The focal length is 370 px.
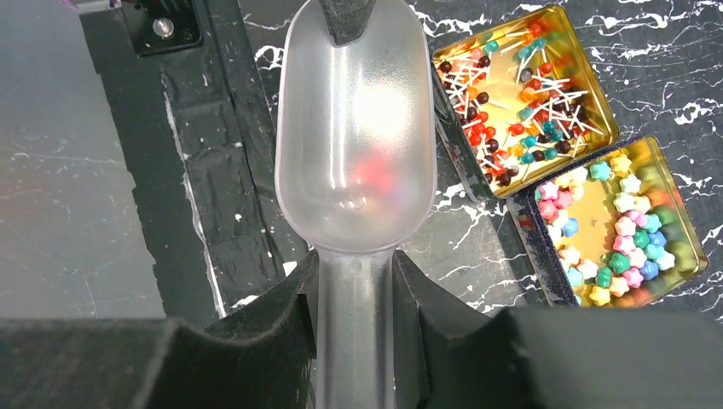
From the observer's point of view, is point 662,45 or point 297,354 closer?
point 297,354

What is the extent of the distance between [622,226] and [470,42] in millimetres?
284

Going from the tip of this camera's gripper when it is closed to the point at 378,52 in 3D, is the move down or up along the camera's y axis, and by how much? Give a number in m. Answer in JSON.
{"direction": "up", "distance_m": 0.075}

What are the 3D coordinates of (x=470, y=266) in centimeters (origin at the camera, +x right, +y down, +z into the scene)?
(12.4, 6.7, 42.5)

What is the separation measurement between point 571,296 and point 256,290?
0.33 m

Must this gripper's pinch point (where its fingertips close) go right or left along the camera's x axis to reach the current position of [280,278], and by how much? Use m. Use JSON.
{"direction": "left", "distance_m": 0.086}

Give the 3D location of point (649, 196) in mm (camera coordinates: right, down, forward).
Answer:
(355, -15, 452)

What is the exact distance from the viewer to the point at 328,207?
0.395 feet

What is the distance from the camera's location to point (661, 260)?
442mm

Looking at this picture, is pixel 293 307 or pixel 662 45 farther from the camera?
pixel 662 45

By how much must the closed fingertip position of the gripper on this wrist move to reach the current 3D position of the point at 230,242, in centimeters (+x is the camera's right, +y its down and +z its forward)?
(-13.7, 1.7, 24.1)

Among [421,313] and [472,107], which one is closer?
[421,313]

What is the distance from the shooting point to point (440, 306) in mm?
86

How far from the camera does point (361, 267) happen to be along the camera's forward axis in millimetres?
118

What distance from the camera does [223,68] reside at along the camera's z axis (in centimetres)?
40.5

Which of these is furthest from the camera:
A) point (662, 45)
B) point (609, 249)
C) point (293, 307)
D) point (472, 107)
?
point (662, 45)

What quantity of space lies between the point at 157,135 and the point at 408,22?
0.34 metres

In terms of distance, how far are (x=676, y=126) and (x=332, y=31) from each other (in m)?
0.55

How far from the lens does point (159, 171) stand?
1.245 feet

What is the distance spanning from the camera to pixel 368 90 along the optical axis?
13.1 centimetres

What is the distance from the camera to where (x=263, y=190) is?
40.5 centimetres

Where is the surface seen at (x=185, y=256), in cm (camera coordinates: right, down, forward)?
(-18.2, 4.9, 37.9)

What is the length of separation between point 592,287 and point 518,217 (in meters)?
0.13

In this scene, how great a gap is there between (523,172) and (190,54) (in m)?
0.40

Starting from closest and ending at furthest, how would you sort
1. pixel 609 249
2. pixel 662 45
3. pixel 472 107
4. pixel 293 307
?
pixel 293 307, pixel 472 107, pixel 609 249, pixel 662 45

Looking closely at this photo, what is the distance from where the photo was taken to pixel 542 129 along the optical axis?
438 millimetres

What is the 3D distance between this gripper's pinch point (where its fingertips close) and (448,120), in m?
0.30
